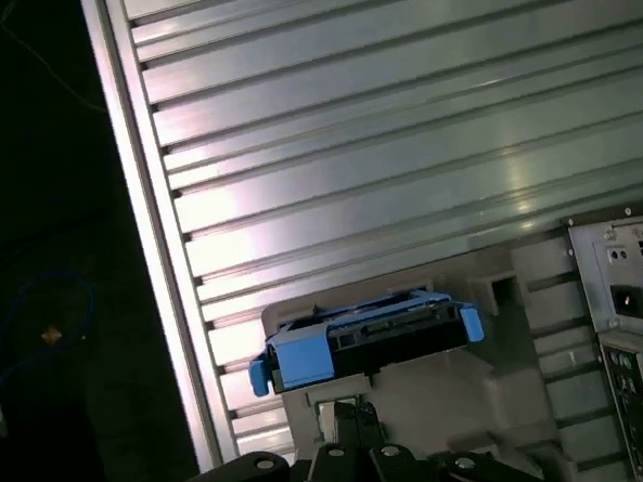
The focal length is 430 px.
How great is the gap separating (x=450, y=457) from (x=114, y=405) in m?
1.323

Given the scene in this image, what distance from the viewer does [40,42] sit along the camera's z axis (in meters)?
1.281

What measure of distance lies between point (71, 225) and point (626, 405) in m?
1.333

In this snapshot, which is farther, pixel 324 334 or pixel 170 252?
pixel 170 252

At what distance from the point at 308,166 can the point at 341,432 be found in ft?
0.900

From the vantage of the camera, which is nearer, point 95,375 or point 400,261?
point 400,261

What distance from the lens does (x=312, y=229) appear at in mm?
374

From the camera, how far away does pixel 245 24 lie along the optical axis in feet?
1.270

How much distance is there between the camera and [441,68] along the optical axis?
378 mm

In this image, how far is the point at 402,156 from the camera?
375 millimetres

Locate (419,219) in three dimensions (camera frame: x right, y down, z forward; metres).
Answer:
(0.085, -0.019, 0.373)

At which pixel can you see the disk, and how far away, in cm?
(362,339), 21.4 cm

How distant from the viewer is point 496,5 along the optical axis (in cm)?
37.9

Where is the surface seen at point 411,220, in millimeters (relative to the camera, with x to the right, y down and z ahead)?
(78, -18, 373)

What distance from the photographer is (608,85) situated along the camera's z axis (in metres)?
0.373

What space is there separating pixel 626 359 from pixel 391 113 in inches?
10.73

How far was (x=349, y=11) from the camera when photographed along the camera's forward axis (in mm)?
384

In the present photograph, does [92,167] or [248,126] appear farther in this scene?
[92,167]
